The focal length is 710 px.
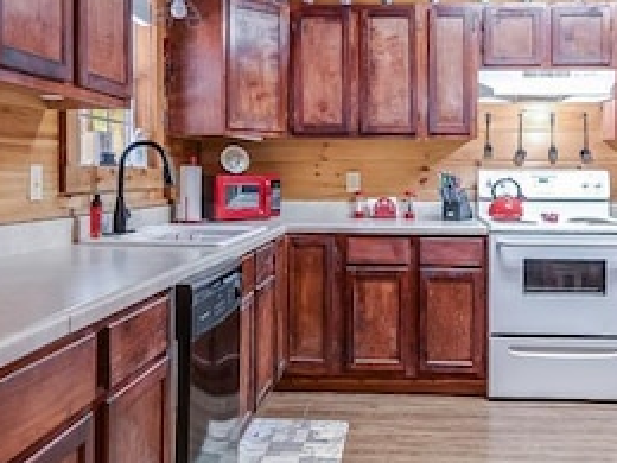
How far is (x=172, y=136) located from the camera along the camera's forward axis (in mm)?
3940

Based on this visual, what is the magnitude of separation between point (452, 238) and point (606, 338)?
94 centimetres

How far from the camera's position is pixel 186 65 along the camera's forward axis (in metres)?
3.83

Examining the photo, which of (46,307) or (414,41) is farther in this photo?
(414,41)

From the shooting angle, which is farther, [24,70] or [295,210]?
[295,210]

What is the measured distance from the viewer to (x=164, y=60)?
3.83 metres

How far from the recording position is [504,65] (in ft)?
12.7

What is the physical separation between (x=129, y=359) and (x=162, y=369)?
0.24m

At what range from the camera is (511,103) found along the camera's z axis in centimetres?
415

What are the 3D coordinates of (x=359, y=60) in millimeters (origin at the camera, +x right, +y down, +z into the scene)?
(299, -985, 4027)

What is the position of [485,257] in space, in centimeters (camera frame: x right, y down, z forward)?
(94, 13, 372)

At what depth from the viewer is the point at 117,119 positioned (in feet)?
10.6

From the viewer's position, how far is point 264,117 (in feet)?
13.0

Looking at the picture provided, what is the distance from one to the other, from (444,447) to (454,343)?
78 cm

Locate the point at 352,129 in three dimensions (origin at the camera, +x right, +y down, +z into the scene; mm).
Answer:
(260, -592, 4061)

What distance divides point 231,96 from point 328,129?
61 cm

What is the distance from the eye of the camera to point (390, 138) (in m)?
4.11

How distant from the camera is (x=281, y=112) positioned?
4.03 m

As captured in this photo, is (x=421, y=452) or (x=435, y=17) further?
(x=435, y=17)

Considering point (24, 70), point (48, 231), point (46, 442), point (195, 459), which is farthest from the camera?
point (48, 231)

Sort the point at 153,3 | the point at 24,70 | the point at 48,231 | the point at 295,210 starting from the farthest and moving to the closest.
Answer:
the point at 295,210
the point at 153,3
the point at 48,231
the point at 24,70

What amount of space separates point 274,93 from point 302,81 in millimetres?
197

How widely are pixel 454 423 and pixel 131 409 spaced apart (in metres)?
2.03
